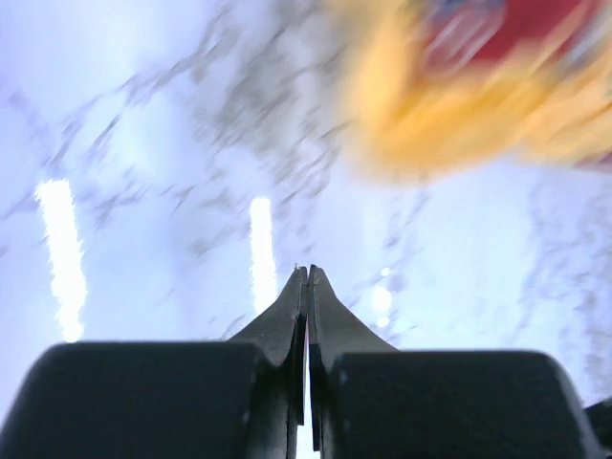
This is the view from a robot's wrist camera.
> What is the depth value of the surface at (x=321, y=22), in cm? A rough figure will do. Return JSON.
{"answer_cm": 21}
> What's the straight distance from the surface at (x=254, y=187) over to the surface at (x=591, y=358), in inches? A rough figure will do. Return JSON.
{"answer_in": 15}
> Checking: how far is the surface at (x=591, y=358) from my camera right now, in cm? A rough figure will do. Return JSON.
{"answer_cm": 37}
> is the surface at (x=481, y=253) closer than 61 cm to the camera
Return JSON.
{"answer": true}
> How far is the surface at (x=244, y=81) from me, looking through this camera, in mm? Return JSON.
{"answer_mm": 199}
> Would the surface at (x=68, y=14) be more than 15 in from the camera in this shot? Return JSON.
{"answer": false}
